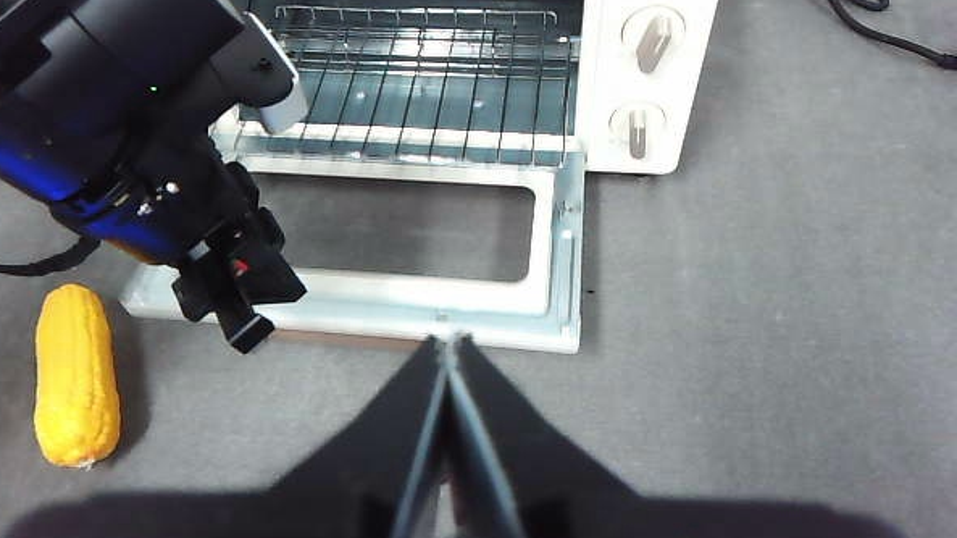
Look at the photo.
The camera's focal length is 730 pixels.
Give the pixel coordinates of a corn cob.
78,375

